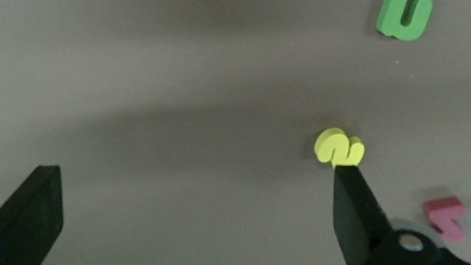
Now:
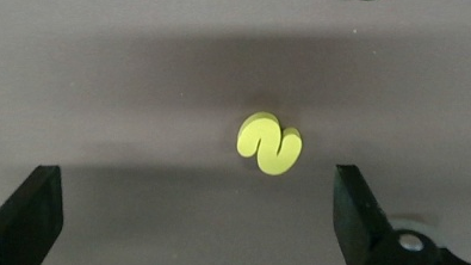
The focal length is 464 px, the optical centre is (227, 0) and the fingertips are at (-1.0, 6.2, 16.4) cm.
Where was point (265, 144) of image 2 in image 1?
[338, 152]
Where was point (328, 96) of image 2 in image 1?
[381, 112]
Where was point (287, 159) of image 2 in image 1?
[354, 161]
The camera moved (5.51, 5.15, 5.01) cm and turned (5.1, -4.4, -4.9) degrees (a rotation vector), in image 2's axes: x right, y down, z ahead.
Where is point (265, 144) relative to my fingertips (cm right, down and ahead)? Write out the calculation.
Match in image 1: (338, 152)
Lens distortion: small
Without the rotation = (338, 152) rotated by (-5.1, 4.4, 4.9) degrees = (365, 214)
Disparity in x = 365 - 265 = 100 px
Pixels from centre = 365 - 227 = 138 px
Depth = (focal length * move right - pixels from centre * move ahead) / disparity = (464 * 5.51 - 138 * 5.01) / 100 = (2556.64 - 691.38) / 100 = 1865.26 / 100 = 18.7 cm
Right of the camera = (x - centre x) * depth / focal length = (265 - 227) * 18.7 / 464 = 1.5 cm
Down from the camera = (y - centre y) * depth / focal length = (144 - 0) * 18.7 / 464 = 5.8 cm
From the fingertips = (right, down, depth) - fingertips = (1.5, 5.8, 18.7) - (-1.0, 6.2, 16.4) = (2.5, -0.4, 2.3) cm
Is that point where the fingertips would close? no
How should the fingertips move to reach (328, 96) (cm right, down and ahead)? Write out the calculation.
Match in image 1: (381, 112)
Lens distortion: small
Without the rotation = (381, 112) rotated by (-5.1, 4.4, 4.9) degrees = (414, 176)
Disparity in x = 414 - 328 = 86 px
Pixels from centre = 414 - 227 = 187 px
Depth = (focal length * move right - pixels from centre * move ahead) / disparity = (464 * 5.51 - 187 * 5.01) / 86 = (2556.64 - 936.87) / 86 = 1619.77 / 86 = 18.8 cm
Right of the camera = (x - centre x) * depth / focal length = (328 - 227) * 18.8 / 464 = 4.1 cm
Down from the camera = (y - centre y) * depth / focal length = (96 - 0) * 18.8 / 464 = 3.9 cm
From the fingertips = (right, down, depth) - fingertips = (4.1, 3.9, 18.8) - (-1.0, 6.2, 16.4) = (5.1, -2.3, 2.4) cm
Is that point where the fingertips would close? no
